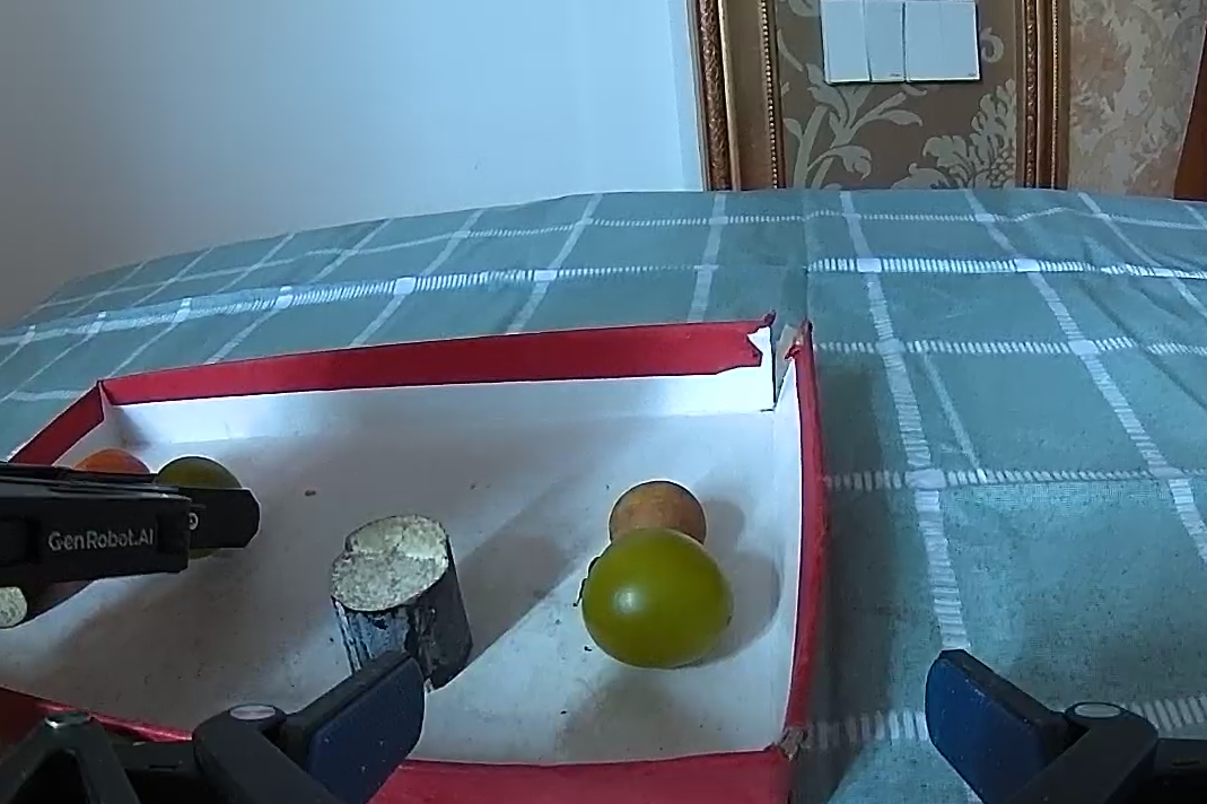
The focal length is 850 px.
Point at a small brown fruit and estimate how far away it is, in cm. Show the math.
Location: (656, 505)
Edges: (612, 510), (704, 512)
Apparent size = √((704 − 612)² + (512 − 510)²) = 92 px
True size ≈ 2.5 cm
Distance = focal length × true size / apparent size = 850 × 2.5 / 92 = 23.1 cm
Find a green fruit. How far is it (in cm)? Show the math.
Location: (656, 592)
Edges: (605, 551), (707, 653)
Apparent size = √((707 − 605)² + (653 − 551)²) = 144 px
True size ≈ 3.4 cm
Distance = focal length × true size / apparent size = 850 × 3.4 / 144 = 20.1 cm
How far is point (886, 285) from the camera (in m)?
0.42
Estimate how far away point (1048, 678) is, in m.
0.19
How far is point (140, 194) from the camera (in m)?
0.78
